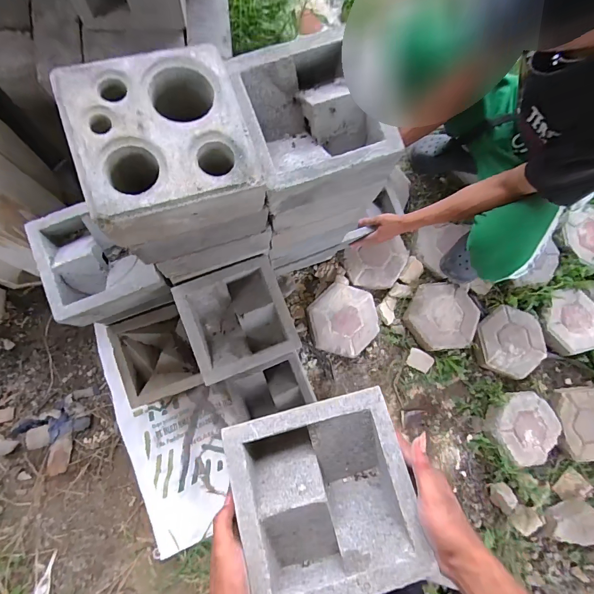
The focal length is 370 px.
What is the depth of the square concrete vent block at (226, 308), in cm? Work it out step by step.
Edges: (218, 270), (254, 368)
Real span ≈ 21.4 cm
Apparent span = √((254 − 218)² + (368 − 270)²) = 104 px
Depth = focal length × real span ÷ apparent span = 370 × 21.4 ÷ 104 = 76.1 cm
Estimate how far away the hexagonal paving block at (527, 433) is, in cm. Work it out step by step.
Edges: (490, 406), (543, 464)
Real span ≈ 22.7 cm
Apparent span = √((543 − 490)² + (464 − 406)²) = 79 px
Depth = focal length × real span ÷ apparent span = 370 × 22.7 ÷ 79 = 106.3 cm
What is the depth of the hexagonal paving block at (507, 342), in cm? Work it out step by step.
Edges: (511, 307), (511, 379)
Real span ≈ 21.1 cm
Apparent span = 379 − 307 = 72 px
Depth = focal length × real span ÷ apparent span = 370 × 21.1 ÷ 72 = 108.4 cm
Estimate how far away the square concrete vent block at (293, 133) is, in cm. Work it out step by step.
Edges: (299, 36), (354, 228)
Real span ≈ 30.1 cm
Apparent span = √((354 − 299)² + (228 − 36)²) = 200 px
Depth = focal length × real span ÷ apparent span = 370 × 30.1 ÷ 200 = 55.7 cm
